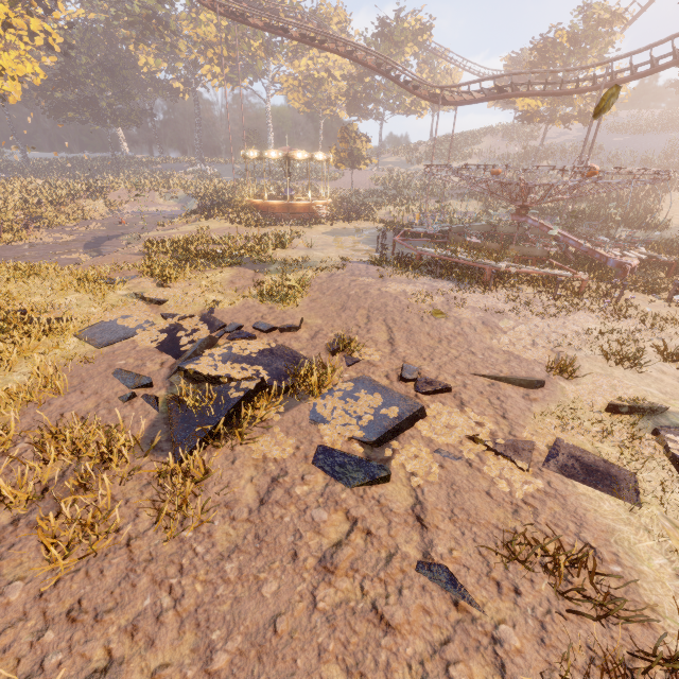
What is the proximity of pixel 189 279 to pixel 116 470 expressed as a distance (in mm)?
8726

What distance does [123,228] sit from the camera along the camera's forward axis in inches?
982

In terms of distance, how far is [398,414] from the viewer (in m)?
5.96

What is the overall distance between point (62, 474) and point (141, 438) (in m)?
1.05

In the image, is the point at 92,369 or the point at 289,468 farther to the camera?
the point at 92,369

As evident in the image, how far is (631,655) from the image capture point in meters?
3.14

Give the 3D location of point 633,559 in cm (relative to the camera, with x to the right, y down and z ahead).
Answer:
(345, 258, 397)

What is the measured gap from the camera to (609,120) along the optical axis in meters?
61.4

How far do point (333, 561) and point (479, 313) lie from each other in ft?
26.4

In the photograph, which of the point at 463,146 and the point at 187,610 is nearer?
the point at 187,610

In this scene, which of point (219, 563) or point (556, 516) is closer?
point (219, 563)

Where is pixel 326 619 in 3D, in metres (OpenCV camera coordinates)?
(-0.13, 2.77, 3.36)

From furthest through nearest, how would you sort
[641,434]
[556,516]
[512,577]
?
[641,434] > [556,516] > [512,577]

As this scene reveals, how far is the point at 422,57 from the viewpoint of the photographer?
6091 centimetres

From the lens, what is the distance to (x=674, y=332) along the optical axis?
9.16 metres

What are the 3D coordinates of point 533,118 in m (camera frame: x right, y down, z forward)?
(20.96, -23.94, 36.75)

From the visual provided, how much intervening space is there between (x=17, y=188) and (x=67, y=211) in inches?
256

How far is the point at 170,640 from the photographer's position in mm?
3174

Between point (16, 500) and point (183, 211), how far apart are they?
36.6 m

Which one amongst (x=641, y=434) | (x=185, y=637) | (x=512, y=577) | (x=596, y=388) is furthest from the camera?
(x=596, y=388)

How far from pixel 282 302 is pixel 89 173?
63374 millimetres

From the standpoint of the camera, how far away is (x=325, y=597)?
352cm

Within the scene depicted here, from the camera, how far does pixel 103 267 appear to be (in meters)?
12.3
